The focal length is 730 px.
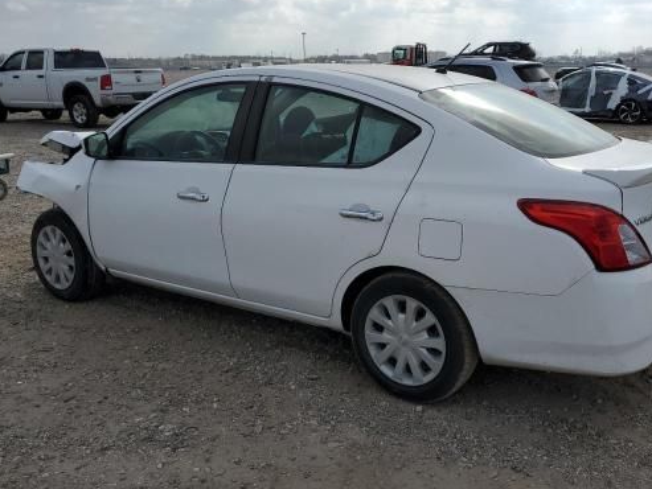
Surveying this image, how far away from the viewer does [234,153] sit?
408 cm

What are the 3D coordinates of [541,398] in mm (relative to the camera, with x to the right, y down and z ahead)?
(1090, 779, 3677)

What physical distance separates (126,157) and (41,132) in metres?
13.6

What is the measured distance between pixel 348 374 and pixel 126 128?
6.85ft

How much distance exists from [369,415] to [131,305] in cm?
219

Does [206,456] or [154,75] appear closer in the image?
[206,456]

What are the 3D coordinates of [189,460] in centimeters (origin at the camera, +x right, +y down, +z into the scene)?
(-59, 94, 325)

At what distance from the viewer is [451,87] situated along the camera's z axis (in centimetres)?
386

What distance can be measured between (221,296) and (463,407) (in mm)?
1526

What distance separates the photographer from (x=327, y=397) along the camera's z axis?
3764mm

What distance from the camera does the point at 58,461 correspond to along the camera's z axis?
3.27m

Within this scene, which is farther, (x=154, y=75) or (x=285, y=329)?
(x=154, y=75)

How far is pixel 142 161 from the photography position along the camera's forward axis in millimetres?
4523

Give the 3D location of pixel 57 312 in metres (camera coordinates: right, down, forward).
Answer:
(-1.79, 0.45, 5.00)

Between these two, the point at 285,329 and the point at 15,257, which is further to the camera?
the point at 15,257

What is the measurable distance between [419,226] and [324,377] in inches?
43.9

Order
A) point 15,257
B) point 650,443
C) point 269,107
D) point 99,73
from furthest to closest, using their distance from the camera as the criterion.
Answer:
1. point 99,73
2. point 15,257
3. point 269,107
4. point 650,443

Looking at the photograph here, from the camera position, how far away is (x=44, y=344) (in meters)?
4.50

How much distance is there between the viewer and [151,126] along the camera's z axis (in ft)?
15.0

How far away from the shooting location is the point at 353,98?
371 cm

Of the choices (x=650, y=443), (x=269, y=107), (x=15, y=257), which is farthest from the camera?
(x=15, y=257)

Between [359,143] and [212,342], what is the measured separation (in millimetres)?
1594

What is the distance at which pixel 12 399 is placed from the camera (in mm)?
3832
